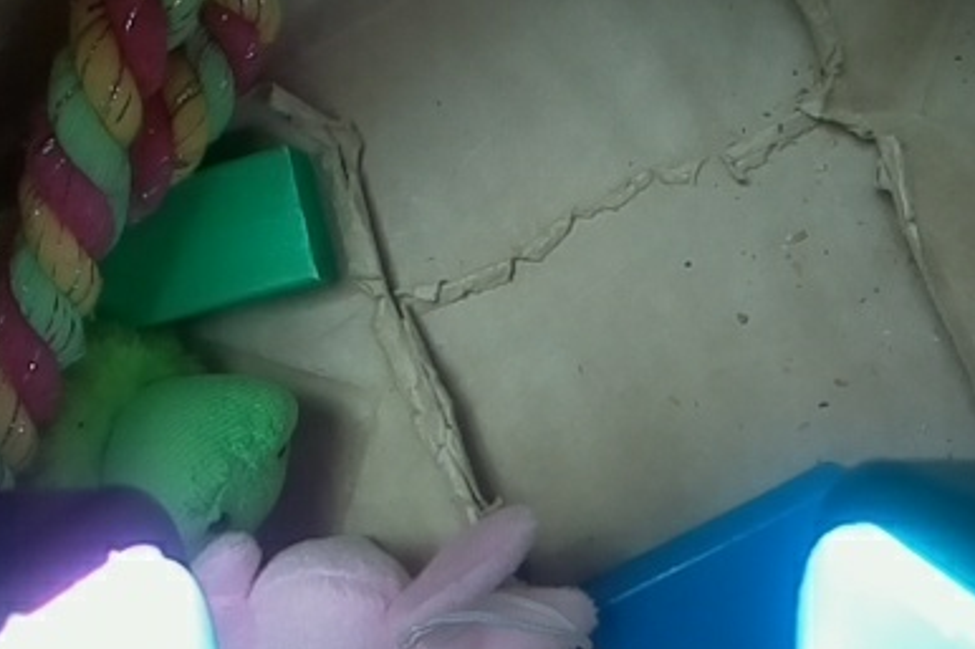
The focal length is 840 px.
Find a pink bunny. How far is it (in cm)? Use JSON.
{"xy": [339, 647], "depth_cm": 14.2}
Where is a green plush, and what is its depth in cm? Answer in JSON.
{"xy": [193, 438], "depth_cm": 15.5}
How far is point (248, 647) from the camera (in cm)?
14.5
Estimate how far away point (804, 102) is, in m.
0.180
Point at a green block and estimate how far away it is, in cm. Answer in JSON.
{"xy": [238, 236], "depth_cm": 17.4}
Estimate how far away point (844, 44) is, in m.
0.179
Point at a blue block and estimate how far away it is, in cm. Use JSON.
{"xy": [698, 614], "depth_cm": 16.7}
